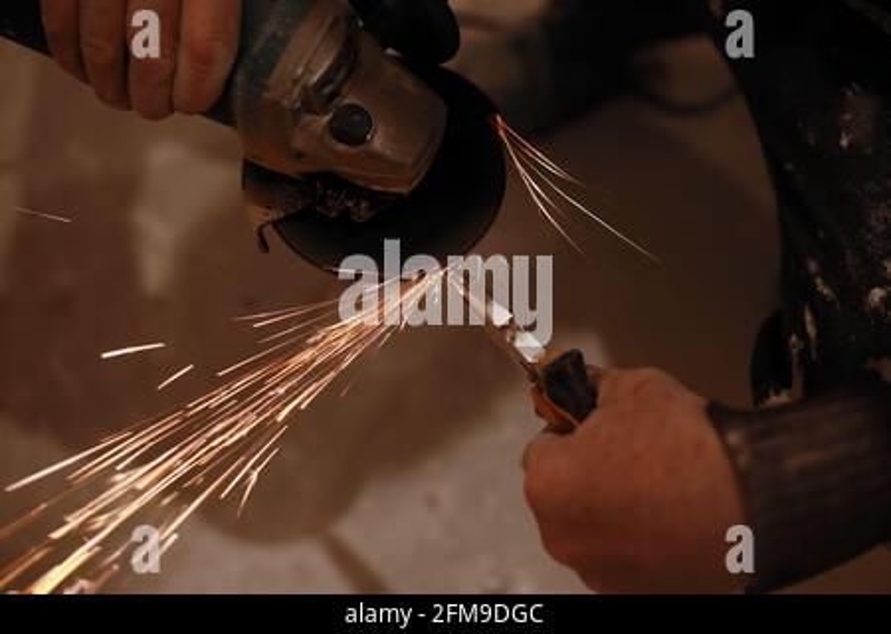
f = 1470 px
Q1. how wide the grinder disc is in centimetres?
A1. 10.3 cm

